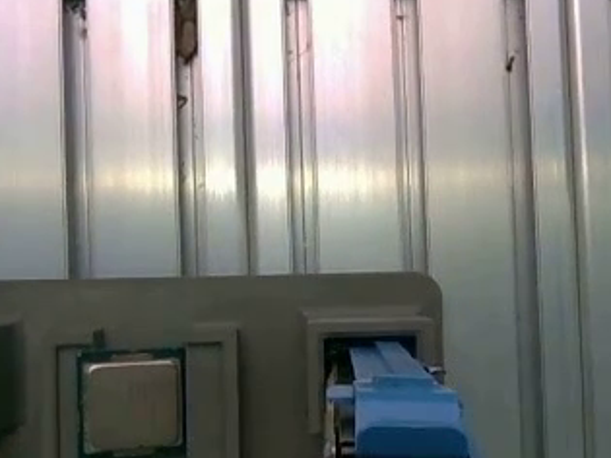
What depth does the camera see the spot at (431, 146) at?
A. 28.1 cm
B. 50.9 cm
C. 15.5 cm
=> A
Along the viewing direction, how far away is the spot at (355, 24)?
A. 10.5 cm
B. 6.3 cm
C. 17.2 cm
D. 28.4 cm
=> D
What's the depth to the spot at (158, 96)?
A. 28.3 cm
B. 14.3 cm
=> A
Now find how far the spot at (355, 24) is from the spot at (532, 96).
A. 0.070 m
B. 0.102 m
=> A
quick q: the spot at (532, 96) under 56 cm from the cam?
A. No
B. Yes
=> B
